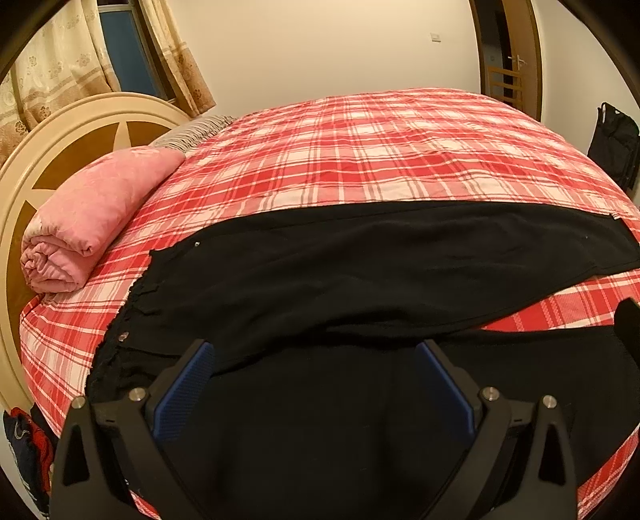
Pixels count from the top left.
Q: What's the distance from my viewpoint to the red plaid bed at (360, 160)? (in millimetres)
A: 423 mm
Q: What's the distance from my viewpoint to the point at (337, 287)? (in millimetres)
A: 219 mm
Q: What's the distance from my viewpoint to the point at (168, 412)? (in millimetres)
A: 64 mm
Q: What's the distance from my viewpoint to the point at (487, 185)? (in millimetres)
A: 296 mm
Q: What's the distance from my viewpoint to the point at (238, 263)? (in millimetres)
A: 253 mm
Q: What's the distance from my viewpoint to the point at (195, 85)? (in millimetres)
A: 1168 mm
